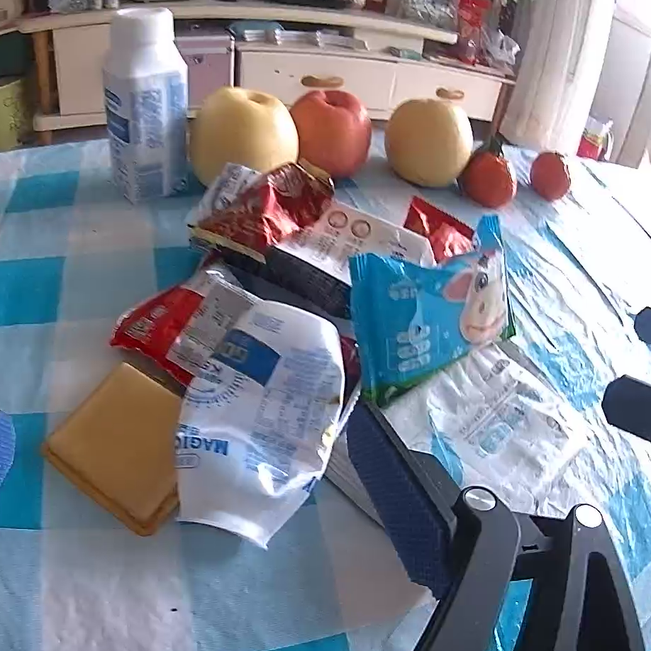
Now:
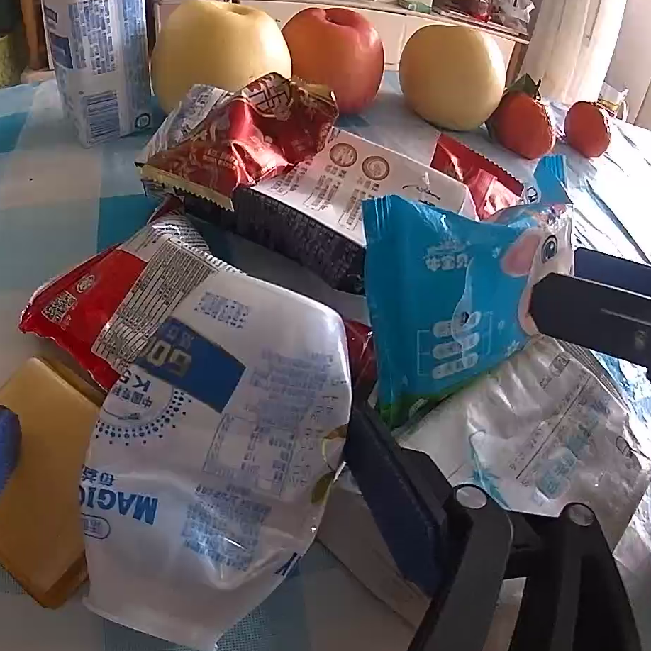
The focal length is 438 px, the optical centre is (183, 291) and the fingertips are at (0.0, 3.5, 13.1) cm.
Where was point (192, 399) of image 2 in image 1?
[248, 378]
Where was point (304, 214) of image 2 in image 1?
[310, 264]
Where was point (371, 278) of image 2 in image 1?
[355, 306]
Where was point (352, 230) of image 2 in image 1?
[342, 274]
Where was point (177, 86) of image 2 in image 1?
[212, 162]
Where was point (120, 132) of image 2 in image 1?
[163, 194]
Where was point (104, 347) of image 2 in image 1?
[177, 355]
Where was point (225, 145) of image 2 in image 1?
[258, 218]
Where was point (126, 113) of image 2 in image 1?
[168, 179]
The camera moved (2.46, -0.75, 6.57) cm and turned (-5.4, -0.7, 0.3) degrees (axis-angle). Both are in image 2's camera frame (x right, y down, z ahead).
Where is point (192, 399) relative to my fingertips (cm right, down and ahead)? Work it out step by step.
Match in image 1: (248, 378)
Lens distortion: small
With the camera's turn undone = (248, 378) rotated by (5.4, 0.7, -0.3) degrees = (253, 336)
Parallax in y = 336 - 399 = -63 px
Pixels from centre = 336 - 291 = 45 px
Depth = (focal length · move down - pixels from centre · move ahead) / parallax = (438 · (-0.75) - 45 · 6.57) / (-63) = (-328.5 - 295.65) / (-63) = -624.15 / (-63) = 9.9 cm
Right of the camera = (x - centre x) · depth / focal length = (192 - 183) · 9.9 / 438 = 0.2 cm
Down from the camera = (y - centre y) · depth / focal length = (399 - 291) · 9.9 / 438 = 2.4 cm
From the fingertips = (right, down, depth) - fingertips = (0.2, 2.4, 9.9) - (0.0, 3.5, 13.1) = (0.2, -1.1, -3.2) cm
Would closing now pinch that exact spot? maybe
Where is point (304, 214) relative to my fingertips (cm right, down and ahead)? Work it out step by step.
Match in image 1: (310, 264)
Lens distortion: small
With the camera's turn undone = (310, 264) rotated by (5.4, 0.7, -0.3) degrees = (317, 221)
Parallax in x = 317 - 304 = 13 px
Pixels from centre = 317 - 183 = 134 px
Depth = (focal length · move right - pixels from centre · move ahead) / parallax = (438 · 2.46 - 134 · 6.57) / 13 = (1077.48 - 880.38) / 13 = 197.1 / 13 = 15.2 cm
Right of the camera ≈ 4.3 cm
Down from the camera ≈ -2.8 cm
From the fingertips = (right, down, depth) - fingertips = (4.3, -2.8, 15.2) - (0.0, 3.5, 13.1) = (4.3, -6.3, 2.1) cm
Would closing now pinch that exact spot? no
